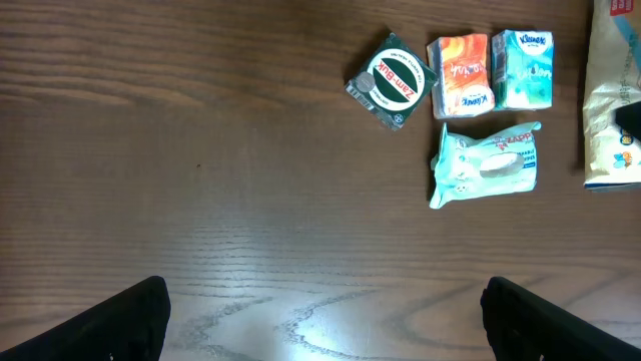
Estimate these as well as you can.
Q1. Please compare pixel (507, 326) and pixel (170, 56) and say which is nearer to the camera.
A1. Pixel (507, 326).

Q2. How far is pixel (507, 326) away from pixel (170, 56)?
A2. 31.3 centimetres.

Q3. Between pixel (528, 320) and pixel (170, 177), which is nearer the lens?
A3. Pixel (528, 320).

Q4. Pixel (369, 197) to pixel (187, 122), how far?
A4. 18.4 centimetres.

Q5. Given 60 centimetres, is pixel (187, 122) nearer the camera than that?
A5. Yep.

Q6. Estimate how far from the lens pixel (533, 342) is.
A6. 7.0 centimetres.

